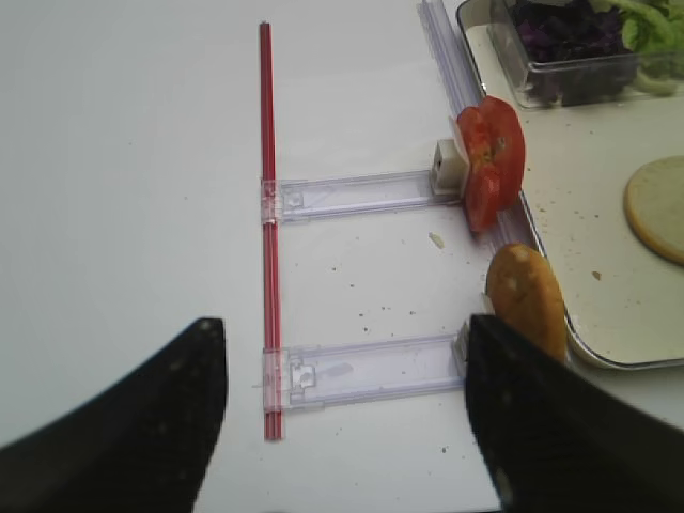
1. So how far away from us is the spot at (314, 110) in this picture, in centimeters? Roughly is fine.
44 cm
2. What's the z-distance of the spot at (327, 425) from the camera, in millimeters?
299 mm
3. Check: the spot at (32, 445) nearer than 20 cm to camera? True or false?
true
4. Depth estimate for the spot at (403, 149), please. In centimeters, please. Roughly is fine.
41 cm
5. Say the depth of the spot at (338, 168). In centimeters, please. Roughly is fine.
40 cm
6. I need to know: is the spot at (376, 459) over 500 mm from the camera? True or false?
false
